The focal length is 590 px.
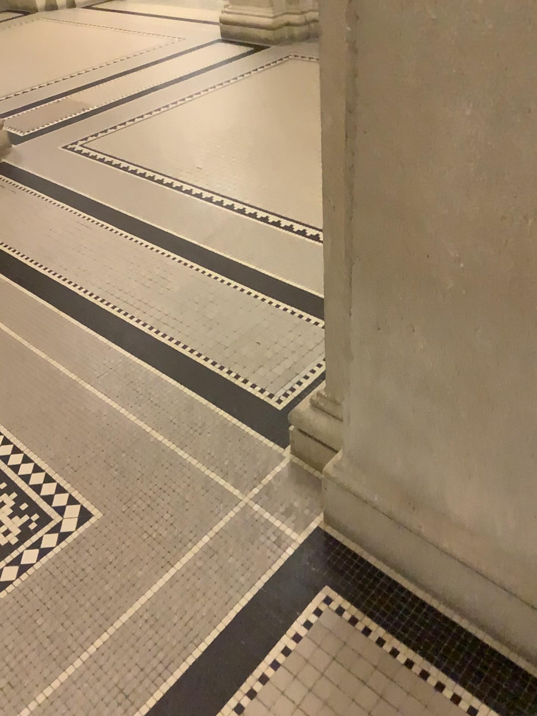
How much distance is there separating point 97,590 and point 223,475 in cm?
47

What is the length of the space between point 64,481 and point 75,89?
4.17 metres

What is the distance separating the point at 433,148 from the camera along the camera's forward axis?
0.85m

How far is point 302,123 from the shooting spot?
3953 millimetres

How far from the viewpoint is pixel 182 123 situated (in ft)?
13.7

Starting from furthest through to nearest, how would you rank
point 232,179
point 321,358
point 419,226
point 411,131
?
1. point 232,179
2. point 321,358
3. point 419,226
4. point 411,131

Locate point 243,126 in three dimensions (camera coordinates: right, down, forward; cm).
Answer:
(-16, -151, 401)

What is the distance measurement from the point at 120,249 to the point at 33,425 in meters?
1.15

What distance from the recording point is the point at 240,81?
480 cm

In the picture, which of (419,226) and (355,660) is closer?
(419,226)

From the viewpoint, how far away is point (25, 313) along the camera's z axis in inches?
99.6

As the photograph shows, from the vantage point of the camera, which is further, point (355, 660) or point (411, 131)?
point (355, 660)

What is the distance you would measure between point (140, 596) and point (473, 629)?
2.66 feet

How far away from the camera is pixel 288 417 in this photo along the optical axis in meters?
1.89

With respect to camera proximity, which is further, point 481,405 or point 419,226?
point 481,405

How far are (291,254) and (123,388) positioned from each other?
1.03 meters

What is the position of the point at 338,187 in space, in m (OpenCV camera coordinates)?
(0.14, -0.31, 1.14)

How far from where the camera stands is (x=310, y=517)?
5.37 ft

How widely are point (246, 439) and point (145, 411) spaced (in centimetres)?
38

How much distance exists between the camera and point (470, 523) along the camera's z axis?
4.11ft

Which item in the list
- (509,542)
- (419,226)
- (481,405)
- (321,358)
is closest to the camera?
(419,226)

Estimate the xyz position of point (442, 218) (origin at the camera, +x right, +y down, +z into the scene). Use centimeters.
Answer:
(27, -20, 90)

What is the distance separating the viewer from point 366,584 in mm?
1475
